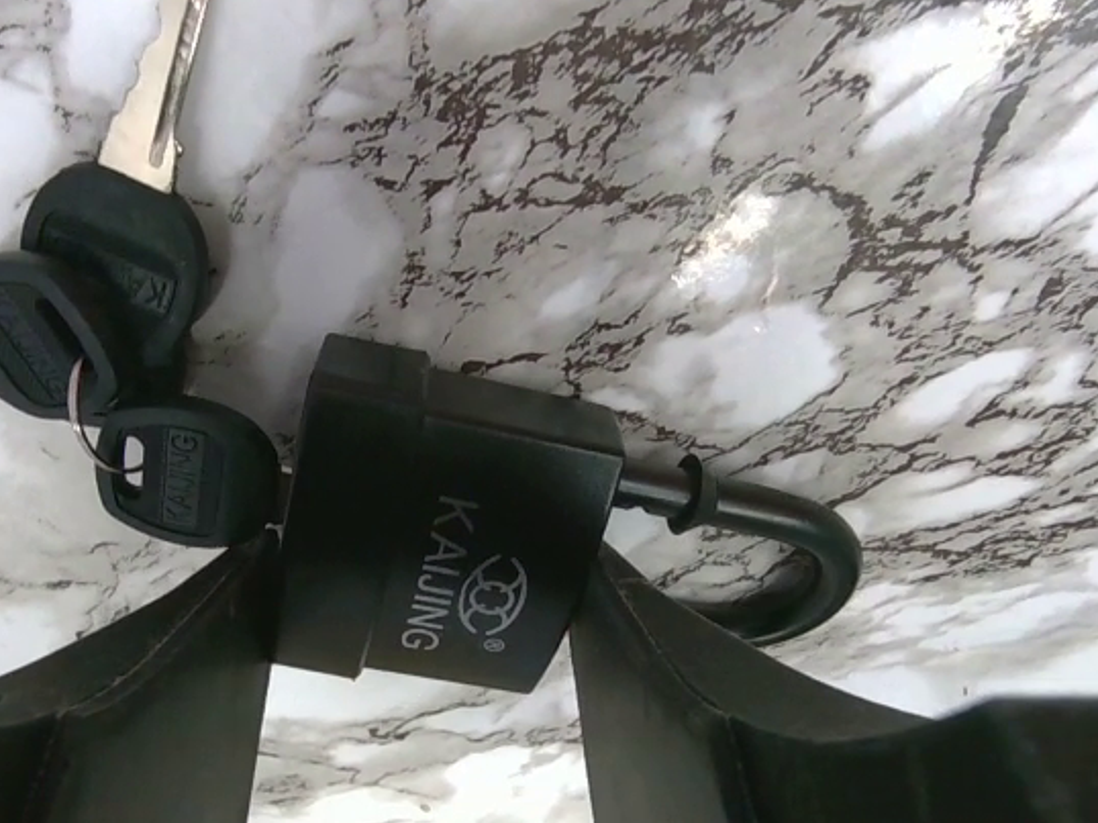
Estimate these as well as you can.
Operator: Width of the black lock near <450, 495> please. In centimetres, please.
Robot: 4.9
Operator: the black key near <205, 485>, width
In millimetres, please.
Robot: 32
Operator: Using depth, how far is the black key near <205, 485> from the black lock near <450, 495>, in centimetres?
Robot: 4.3
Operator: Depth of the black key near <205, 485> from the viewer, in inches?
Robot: 5.3
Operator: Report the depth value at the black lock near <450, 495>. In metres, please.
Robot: 0.122
